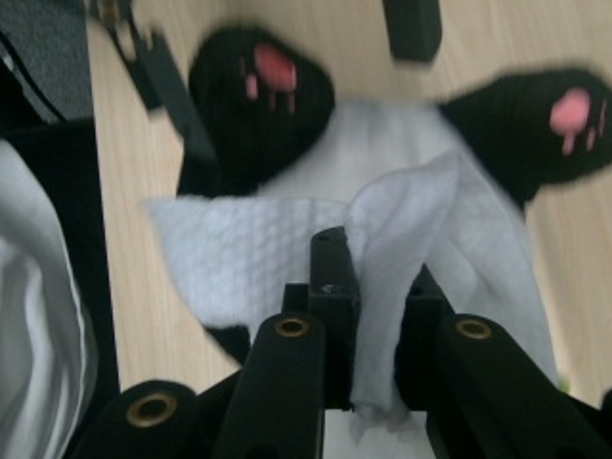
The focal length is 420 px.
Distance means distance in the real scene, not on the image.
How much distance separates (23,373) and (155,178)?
155 mm

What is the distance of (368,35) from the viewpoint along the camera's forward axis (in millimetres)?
264

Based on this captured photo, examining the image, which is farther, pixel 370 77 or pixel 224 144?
pixel 370 77

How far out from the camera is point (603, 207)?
0.245 meters

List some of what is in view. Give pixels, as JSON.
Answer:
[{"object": "wet wipe", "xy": [264, 259]}]

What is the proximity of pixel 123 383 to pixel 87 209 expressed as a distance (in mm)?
157

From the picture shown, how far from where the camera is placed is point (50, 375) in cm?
27.3

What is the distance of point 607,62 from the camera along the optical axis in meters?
0.264

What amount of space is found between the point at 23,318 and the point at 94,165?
5.13 inches

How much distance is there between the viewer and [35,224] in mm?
306

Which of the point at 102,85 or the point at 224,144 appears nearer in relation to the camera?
the point at 224,144

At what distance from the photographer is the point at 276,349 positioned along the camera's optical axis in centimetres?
6.4

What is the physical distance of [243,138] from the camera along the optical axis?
13.2cm

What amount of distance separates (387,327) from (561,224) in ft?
0.708

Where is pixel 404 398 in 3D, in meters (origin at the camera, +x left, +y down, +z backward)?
(-0.018, 0.031, -0.076)

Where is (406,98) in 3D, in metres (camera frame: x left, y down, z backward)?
(-0.062, -0.081, -0.255)

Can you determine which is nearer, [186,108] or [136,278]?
[186,108]

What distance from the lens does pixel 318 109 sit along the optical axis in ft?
0.428
